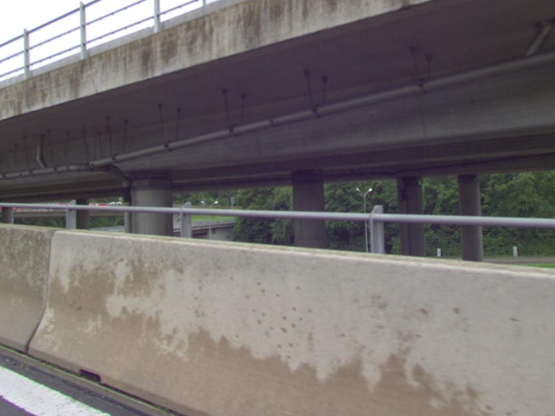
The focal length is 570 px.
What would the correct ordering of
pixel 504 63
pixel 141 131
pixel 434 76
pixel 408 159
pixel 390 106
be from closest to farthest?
pixel 434 76, pixel 504 63, pixel 390 106, pixel 141 131, pixel 408 159

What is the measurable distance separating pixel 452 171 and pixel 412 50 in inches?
725

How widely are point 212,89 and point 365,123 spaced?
2911 mm

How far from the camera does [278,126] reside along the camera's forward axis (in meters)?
10.1

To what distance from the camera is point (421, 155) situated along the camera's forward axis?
17965mm

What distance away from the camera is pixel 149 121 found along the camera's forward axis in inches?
549

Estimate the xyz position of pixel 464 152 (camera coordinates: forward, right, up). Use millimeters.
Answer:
(17017, 5622, 1619)

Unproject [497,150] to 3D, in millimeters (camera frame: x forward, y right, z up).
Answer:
(16351, 6366, 1629)

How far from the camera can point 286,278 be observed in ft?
227

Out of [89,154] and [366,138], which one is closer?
[366,138]

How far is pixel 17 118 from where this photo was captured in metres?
12.2

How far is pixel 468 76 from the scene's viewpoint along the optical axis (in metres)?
7.70

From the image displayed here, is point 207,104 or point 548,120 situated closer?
point 548,120

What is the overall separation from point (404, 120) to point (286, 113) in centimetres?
210

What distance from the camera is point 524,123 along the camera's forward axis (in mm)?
8825

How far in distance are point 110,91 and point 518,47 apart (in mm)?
6631

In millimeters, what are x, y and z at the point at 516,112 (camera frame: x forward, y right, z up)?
(8823, 3741, 1455)

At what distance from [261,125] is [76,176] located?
30.9ft

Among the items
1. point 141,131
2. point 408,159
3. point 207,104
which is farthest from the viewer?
point 408,159

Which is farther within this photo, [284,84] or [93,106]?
[93,106]

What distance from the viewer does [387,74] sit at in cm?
967

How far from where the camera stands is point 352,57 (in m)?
8.72

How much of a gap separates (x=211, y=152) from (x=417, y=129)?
540 centimetres
